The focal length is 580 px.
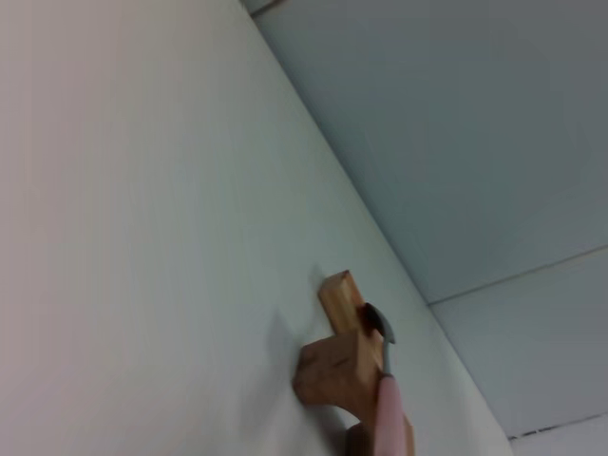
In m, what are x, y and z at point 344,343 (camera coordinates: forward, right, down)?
(0.249, 0.020, 0.049)

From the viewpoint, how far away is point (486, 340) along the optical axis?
74.3 centimetres

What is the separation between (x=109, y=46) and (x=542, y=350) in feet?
2.327

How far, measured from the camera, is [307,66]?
0.472 meters

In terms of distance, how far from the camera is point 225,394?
0.189 metres

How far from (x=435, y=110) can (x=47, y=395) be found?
44.1 cm

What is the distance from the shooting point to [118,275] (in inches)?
6.37

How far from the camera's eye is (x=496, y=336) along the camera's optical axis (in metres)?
0.737

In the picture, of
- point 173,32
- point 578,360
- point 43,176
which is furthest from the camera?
point 578,360

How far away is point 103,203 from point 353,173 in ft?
1.306

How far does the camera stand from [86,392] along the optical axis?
134 mm

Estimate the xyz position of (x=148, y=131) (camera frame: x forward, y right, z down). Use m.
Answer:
(0.211, -0.054, -0.036)

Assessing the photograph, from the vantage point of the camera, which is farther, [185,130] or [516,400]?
[516,400]

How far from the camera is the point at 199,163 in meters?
0.241

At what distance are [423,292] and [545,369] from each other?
25.5cm

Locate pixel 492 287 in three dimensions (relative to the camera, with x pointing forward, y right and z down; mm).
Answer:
(670, 224, 66)

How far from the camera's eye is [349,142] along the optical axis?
0.524 metres

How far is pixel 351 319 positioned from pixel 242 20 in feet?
0.734

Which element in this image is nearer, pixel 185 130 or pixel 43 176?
pixel 43 176

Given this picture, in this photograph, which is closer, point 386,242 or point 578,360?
point 386,242

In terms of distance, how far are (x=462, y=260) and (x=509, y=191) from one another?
101mm

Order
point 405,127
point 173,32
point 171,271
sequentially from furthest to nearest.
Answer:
point 405,127, point 173,32, point 171,271

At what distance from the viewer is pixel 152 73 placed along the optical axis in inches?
9.21
